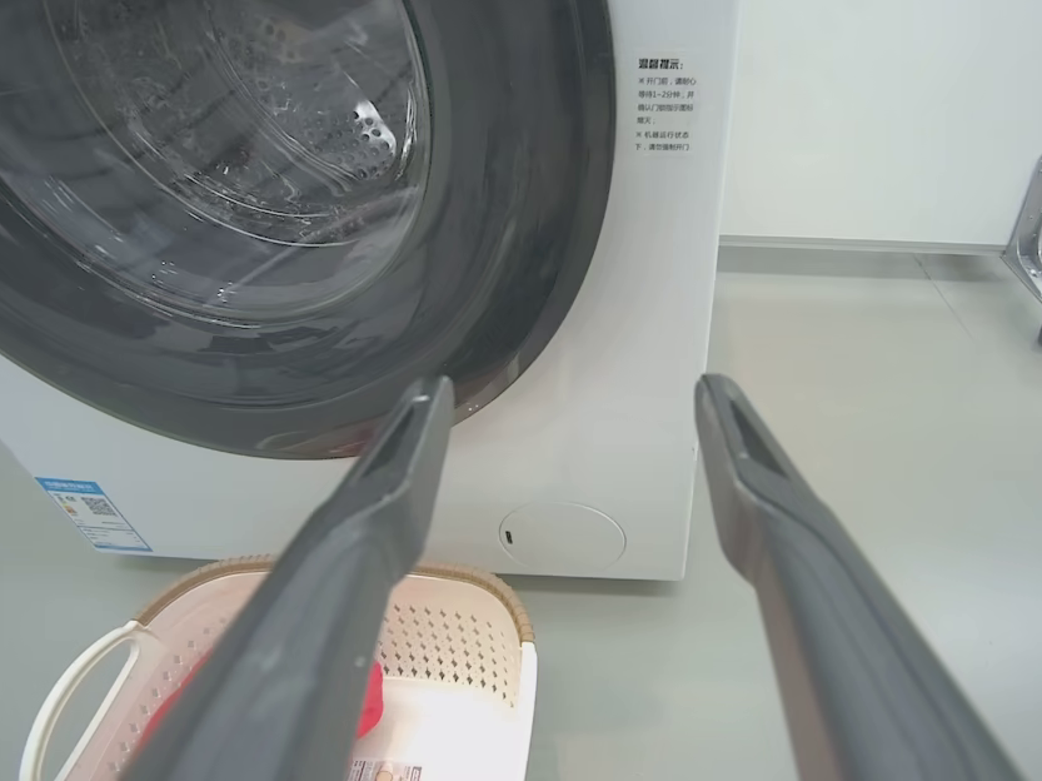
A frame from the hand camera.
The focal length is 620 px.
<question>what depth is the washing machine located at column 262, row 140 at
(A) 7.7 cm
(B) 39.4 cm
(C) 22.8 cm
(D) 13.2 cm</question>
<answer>B</answer>
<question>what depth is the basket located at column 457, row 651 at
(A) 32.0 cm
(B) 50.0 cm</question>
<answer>B</answer>
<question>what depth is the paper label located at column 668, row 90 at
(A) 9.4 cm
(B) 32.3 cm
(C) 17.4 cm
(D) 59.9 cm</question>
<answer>B</answer>
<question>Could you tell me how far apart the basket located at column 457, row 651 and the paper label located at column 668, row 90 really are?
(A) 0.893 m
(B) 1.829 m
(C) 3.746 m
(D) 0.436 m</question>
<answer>D</answer>
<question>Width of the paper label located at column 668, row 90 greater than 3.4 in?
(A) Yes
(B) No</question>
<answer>B</answer>
